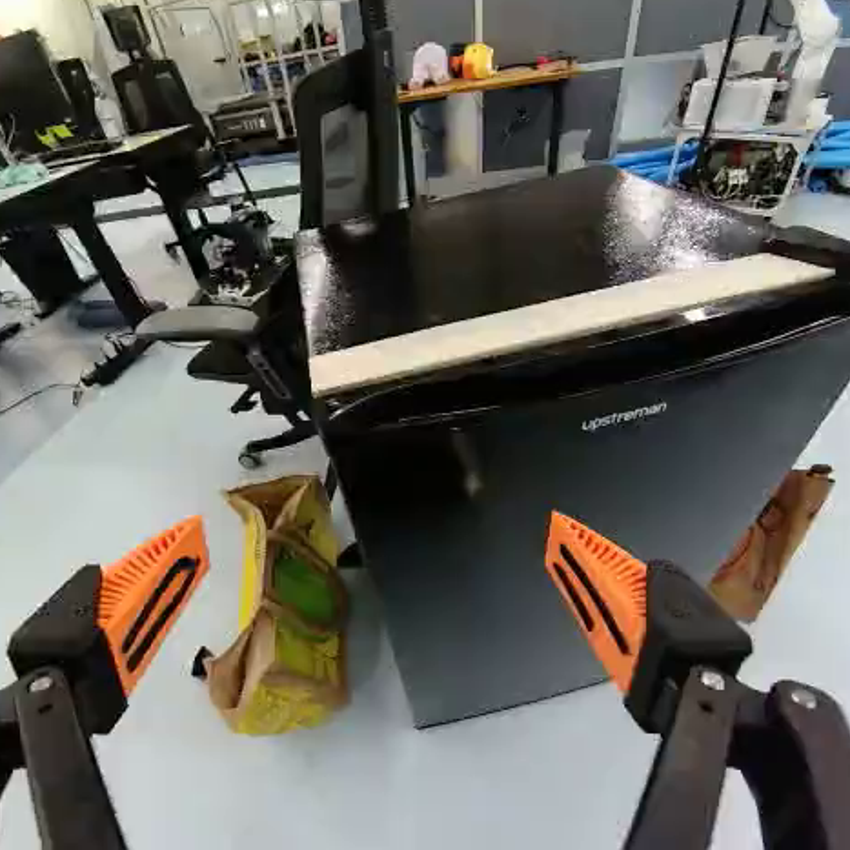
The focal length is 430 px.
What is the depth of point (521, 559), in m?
0.458
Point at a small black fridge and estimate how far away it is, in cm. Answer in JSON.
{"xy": [652, 426], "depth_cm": 35.4}
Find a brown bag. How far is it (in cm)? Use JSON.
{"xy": [745, 581], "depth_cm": 84.5}
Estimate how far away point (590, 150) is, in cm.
279.2
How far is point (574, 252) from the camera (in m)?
0.421
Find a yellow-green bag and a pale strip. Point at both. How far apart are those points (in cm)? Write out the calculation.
Yellow-green bag: at (279, 681), depth ~ 76.6 cm
Pale strip: at (425, 350), depth ~ 33.5 cm
Offset in the image plane ~ 54.5 cm
Depth offset = 76.6 - 33.5 = 43.1 cm
Straight-line distance = sqrt(offset in the image plane**2 + depth offset**2) = sqrt(54.5**2 + 43.1**2) = 69.5 cm
